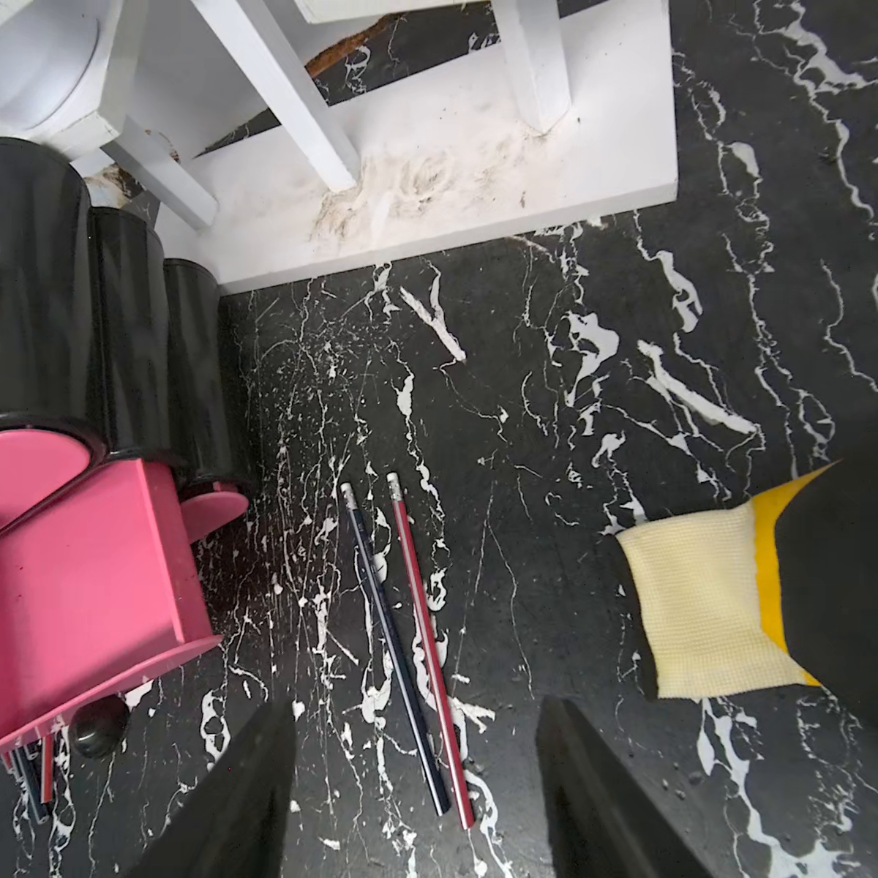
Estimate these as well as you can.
What distance along the pointing axis separates the jaws from the red pencil at (396, 492)?
Answer:
Depth-wise, along the approach, the red pencil at (396, 492) lies in front of the fingers by 213 millimetres.
What's the straight-line gap from fingertip to the dark pencil at (372, 583)?
Answer:
The dark pencil at (372, 583) sits 221 millimetres from the gripper's fingertips.
is it lined up with the red pencil at (396, 492) within 30 millimetres or not
Write 1 for yes and 0 for no.
Answer:
0
